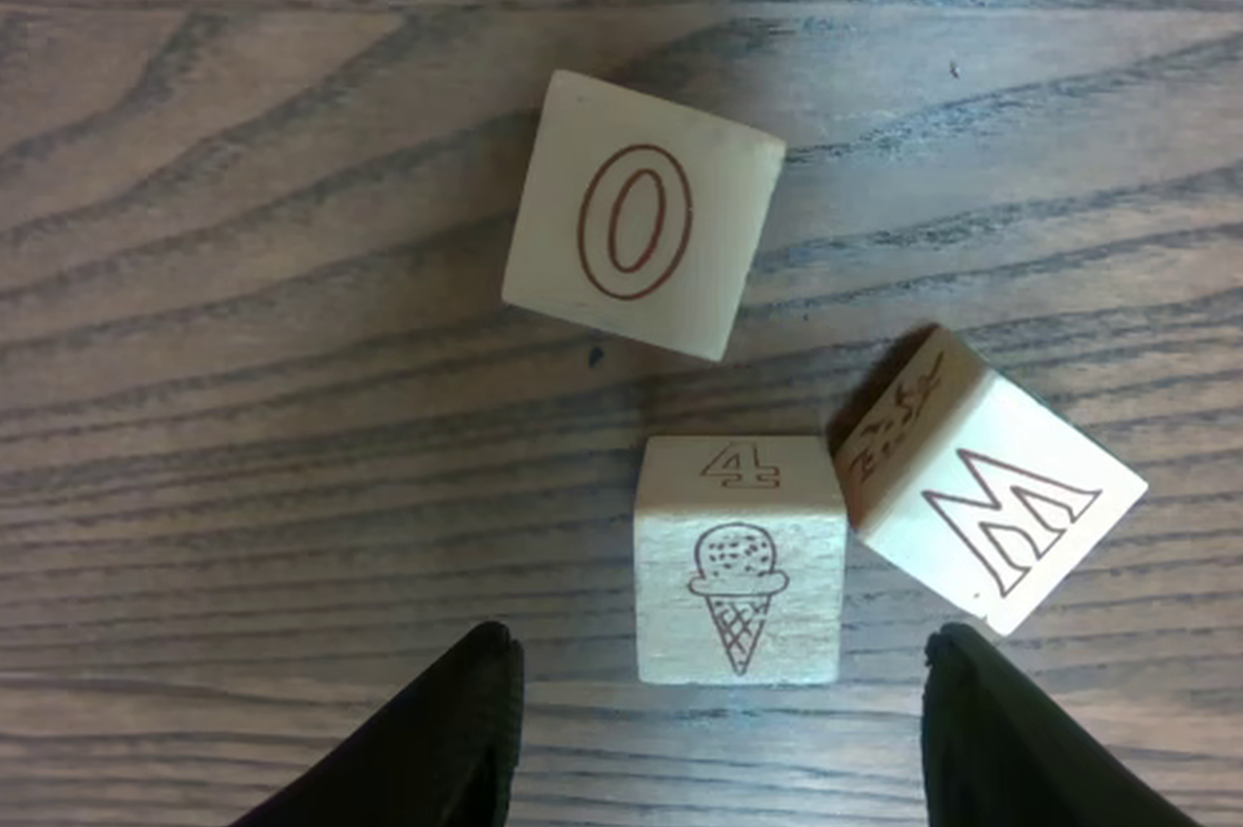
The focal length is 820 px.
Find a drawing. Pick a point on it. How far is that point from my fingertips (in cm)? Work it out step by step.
Where the fingertips would meet: at (704, 668), depth ≈ 9.5 cm
Drawing: at (740, 580), depth ≈ 11.6 cm
Forward = object depth − fingertip depth = 11.6 − 9.5 = 2.1 cm
Right of the fingertips ≈ 0.5 cm
Down from the fingertips ≈ -0.5 cm
Total distance = √(forward² + right² + down²) = √(2.1² + 0.5² + (-0.5)²) = 2.2 cm
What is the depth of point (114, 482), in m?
0.146
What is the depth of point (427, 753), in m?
0.067
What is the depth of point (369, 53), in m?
0.125
